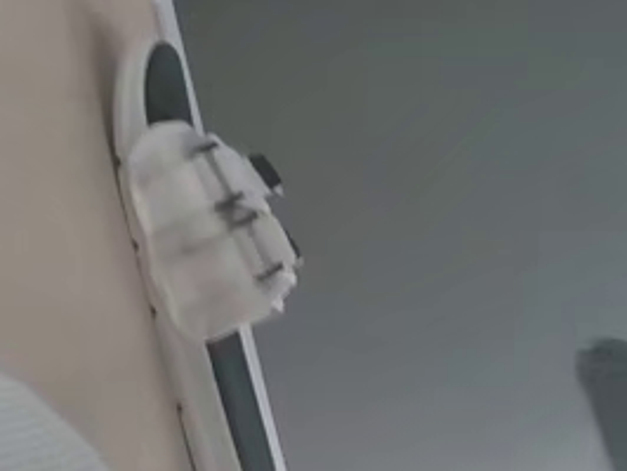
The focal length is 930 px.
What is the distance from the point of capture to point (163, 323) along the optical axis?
0.426 meters

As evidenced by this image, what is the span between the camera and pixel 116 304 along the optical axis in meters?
0.382

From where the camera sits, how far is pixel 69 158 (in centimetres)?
36.9

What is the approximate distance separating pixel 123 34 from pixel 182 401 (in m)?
0.213

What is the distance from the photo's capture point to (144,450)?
0.373 m

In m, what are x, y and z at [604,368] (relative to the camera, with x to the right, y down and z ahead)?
(0.031, 0.014, 0.103)

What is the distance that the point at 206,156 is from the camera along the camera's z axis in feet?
1.408

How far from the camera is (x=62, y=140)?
36.9 centimetres

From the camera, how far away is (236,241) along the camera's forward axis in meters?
0.426

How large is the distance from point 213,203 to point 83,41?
0.096 metres

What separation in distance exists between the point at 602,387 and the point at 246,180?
343 millimetres

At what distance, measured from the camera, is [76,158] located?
1.245 ft

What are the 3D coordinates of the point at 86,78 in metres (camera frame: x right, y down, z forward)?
(-0.103, -0.070, 0.421)

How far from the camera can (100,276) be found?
0.370 meters

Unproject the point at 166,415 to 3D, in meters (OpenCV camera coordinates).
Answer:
(-0.067, 0.081, 0.413)

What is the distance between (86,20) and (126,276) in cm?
12.8
